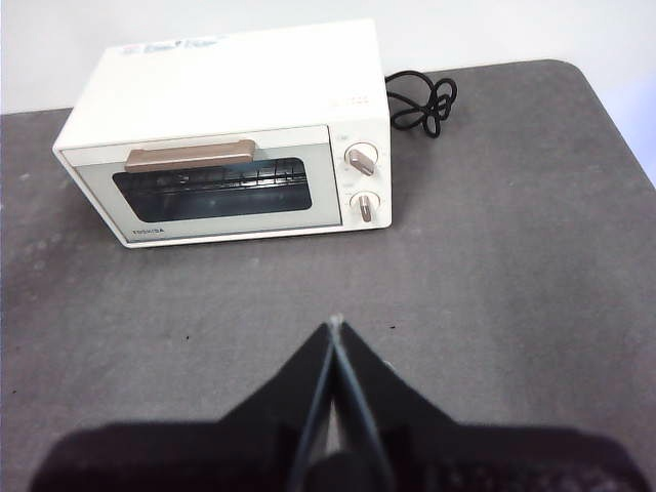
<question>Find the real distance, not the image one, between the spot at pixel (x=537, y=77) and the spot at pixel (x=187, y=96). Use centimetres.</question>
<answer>62.0 centimetres.</answer>
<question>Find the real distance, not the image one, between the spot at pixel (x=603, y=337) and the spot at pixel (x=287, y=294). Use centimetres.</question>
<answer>36.7 centimetres.</answer>
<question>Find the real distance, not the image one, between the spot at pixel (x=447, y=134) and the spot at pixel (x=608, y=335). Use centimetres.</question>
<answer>38.4 centimetres.</answer>
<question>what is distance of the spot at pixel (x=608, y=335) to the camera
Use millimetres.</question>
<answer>516 millimetres.</answer>
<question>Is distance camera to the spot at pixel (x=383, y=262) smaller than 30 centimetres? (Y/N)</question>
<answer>N.</answer>
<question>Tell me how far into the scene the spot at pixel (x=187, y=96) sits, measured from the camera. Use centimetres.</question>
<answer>52.0 centimetres.</answer>
